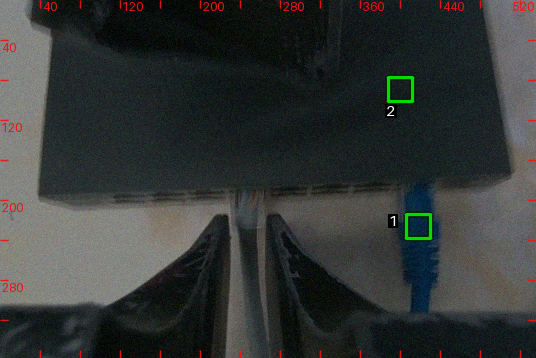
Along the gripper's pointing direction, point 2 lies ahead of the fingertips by 1.3 in.
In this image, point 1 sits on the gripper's right.
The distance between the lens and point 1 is 5.7 in.
